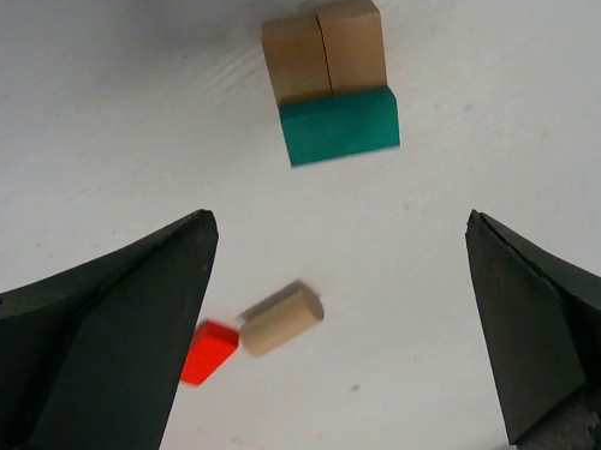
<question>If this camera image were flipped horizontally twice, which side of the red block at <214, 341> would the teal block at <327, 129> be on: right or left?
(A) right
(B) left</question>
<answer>(A)</answer>
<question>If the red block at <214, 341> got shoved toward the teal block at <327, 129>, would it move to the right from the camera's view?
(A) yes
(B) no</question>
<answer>(A)</answer>
